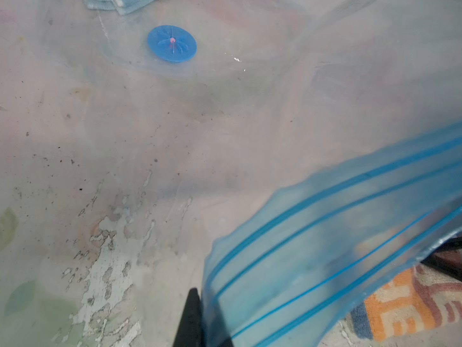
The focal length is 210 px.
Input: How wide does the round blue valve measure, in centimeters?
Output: Approx. 5.5 centimeters
